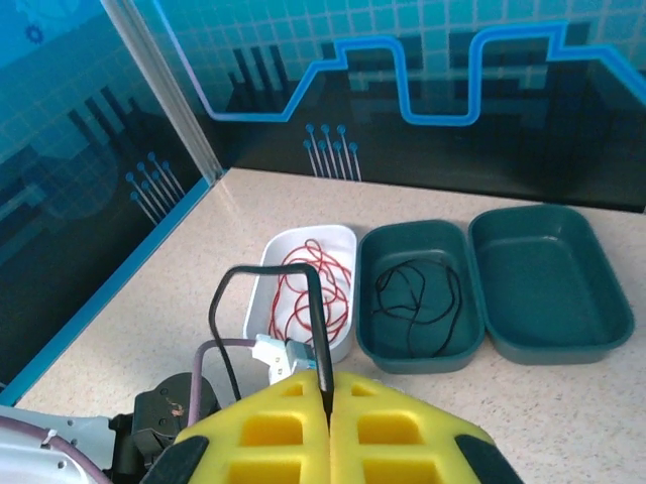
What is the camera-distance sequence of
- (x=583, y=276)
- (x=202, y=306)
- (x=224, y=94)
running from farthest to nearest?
1. (x=224, y=94)
2. (x=202, y=306)
3. (x=583, y=276)

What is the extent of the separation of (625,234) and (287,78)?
0.631 meters

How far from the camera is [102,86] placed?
2.569 ft

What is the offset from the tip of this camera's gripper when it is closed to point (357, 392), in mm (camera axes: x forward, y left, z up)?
(-12, -5, 5)

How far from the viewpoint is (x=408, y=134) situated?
0.720 m

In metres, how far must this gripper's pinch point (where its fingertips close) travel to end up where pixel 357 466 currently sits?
0.038

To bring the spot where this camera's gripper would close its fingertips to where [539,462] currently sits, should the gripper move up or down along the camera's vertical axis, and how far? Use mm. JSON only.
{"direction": "down", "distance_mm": 206}

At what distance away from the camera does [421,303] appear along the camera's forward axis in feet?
1.996

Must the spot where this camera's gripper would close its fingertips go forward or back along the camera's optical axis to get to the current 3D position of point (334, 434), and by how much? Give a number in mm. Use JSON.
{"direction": "back", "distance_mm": 29}

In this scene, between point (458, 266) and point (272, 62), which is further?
point (272, 62)

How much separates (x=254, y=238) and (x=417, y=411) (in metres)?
0.763

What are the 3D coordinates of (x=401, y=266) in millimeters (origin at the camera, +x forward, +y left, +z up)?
(665, -129, -35)

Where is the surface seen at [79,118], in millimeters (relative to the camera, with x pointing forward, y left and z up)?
(755, 473, 247)

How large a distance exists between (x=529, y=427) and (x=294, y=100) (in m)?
0.667

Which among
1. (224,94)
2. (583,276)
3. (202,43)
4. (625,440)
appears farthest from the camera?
(224,94)

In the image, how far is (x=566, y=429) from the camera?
0.450 meters

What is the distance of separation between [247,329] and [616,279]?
1.614 feet

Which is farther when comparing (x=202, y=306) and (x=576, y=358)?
(x=202, y=306)

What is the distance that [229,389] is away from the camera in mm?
593

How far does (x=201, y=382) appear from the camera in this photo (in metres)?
0.344

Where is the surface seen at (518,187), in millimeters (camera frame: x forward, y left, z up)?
(695, -343, 104)

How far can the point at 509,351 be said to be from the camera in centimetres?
47.9

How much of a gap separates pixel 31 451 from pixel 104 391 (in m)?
0.379

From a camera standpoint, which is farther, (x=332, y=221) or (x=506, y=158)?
(x=332, y=221)

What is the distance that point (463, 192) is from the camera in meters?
0.754

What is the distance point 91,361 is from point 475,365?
2.119ft

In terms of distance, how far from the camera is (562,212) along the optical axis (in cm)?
58.7
